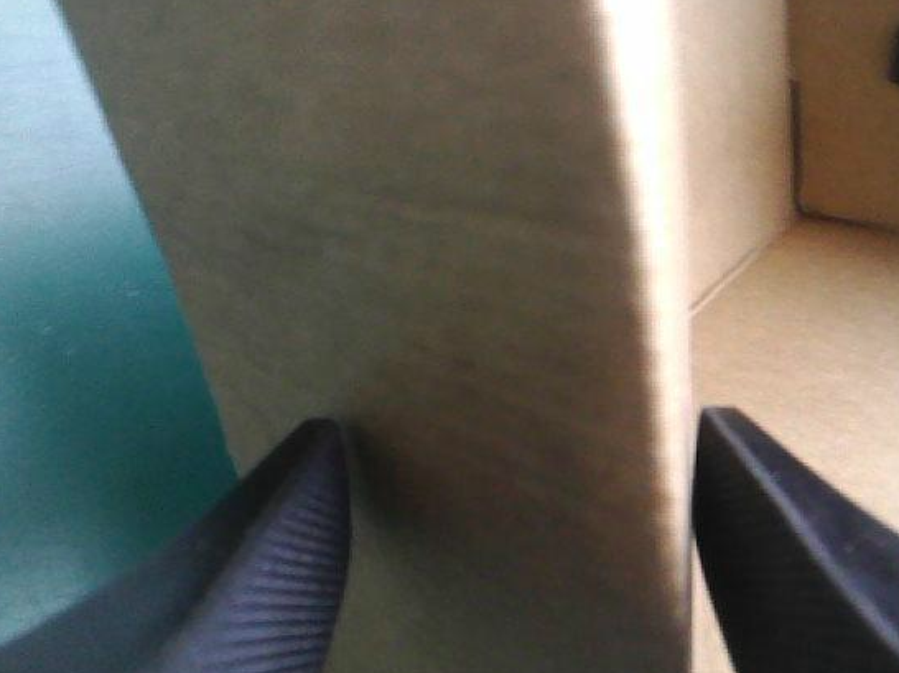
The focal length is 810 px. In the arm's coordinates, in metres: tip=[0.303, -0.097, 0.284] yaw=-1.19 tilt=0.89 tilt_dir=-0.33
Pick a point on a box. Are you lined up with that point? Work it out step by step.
Box: at (420, 201)
Going straight down, the gripper lands at: (128, 488)
Error right in the image ≈ -0.032 m (as if seen from straight overhead; perspective puts the point's pixel right of the landing spot)
Error up in the image ≈ 0.029 m
Image right, in the arm's axes = (cos(yaw), sin(yaw)) = (cos(-1.19), sin(-1.19)) = (0.372, -0.928)
Image up, in the arm's axes = (-sin(yaw), cos(yaw)) = (0.928, 0.372)
Move = error right × image right + error up × image up = -0.032 × (0.372, -0.928) + 0.029 × (0.928, 0.372) = (0.015, 0.040) m
Target = tip + move = (0.303, -0.097) + (0.015, 0.040) = (0.318, -0.057) m
Distance to move = √(0.015² + 0.040²) = 0.043 m
Lined up (within 0.02 m)? 0.043 ≥ 0.02, so no
